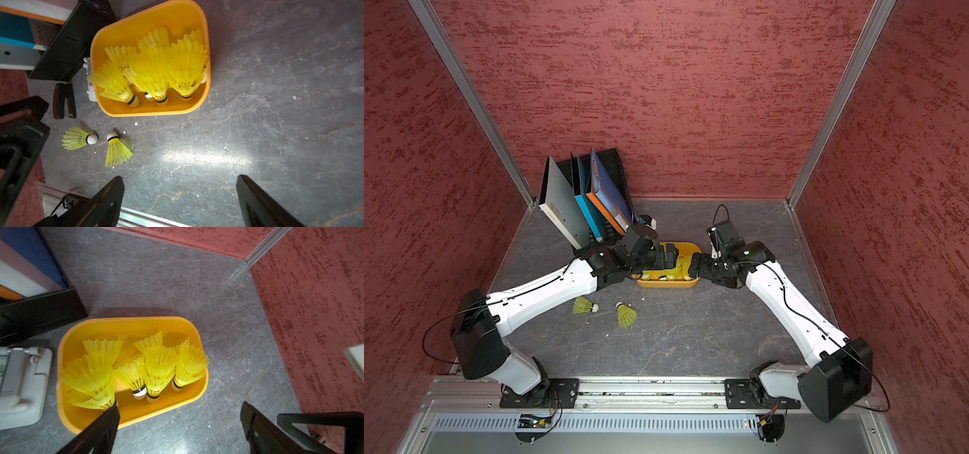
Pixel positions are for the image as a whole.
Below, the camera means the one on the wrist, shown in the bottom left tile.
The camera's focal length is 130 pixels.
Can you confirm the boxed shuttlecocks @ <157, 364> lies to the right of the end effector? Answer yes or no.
no
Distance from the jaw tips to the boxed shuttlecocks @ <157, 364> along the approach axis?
12.1 cm
